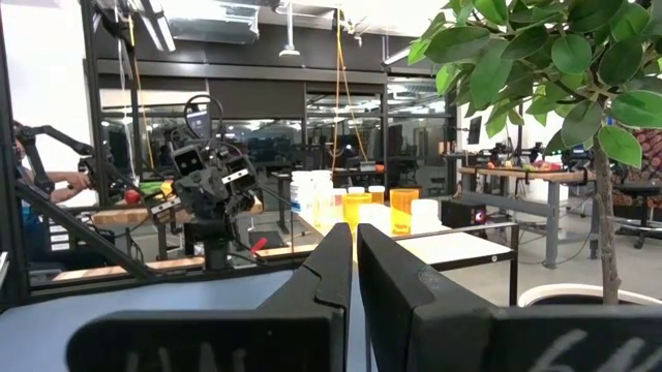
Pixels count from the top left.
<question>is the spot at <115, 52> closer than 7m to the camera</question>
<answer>Yes.</answer>
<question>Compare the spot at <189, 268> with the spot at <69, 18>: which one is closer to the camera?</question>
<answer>spot at <189, 268></answer>
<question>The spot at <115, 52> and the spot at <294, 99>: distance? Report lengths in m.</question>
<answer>2.03</answer>
